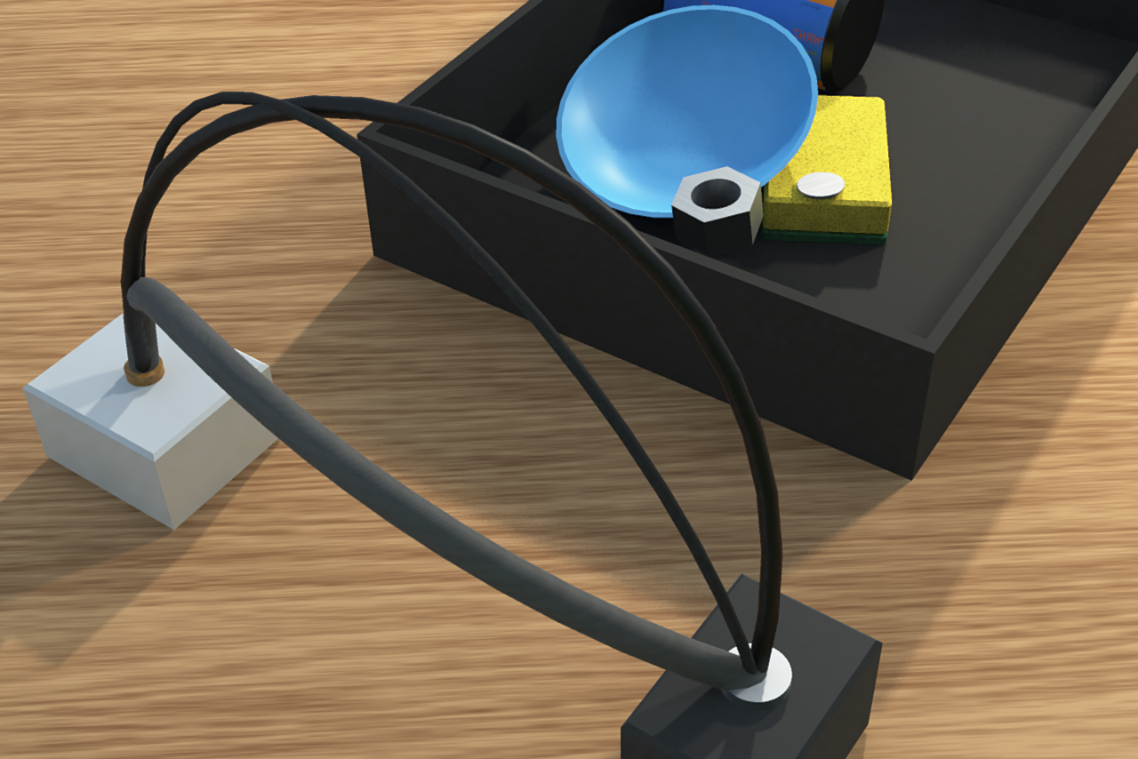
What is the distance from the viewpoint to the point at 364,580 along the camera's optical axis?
26.17 inches

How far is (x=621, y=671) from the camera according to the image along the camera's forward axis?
62.8 cm

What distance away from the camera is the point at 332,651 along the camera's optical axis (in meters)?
0.639

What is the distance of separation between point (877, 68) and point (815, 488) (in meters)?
0.338

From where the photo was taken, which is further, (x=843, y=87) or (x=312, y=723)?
(x=843, y=87)

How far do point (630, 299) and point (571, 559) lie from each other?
0.429 feet

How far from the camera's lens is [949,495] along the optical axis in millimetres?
692

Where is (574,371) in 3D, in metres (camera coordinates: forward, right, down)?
(0.478, 0.002, -0.003)

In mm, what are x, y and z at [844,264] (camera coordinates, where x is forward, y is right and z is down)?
(804, 138, -58)

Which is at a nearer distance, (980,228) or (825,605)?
(825,605)

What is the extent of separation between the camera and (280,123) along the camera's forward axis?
913mm

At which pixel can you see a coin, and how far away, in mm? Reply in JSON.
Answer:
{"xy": [821, 186], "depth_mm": 801}

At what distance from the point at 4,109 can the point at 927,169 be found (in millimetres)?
529

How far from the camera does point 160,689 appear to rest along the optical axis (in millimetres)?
627

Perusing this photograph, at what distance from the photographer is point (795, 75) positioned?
833 mm

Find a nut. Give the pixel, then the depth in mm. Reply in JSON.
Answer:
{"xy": [717, 211], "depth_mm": 756}

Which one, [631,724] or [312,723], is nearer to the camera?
[631,724]

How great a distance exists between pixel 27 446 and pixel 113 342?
0.221 feet

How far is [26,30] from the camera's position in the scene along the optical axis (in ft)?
3.268
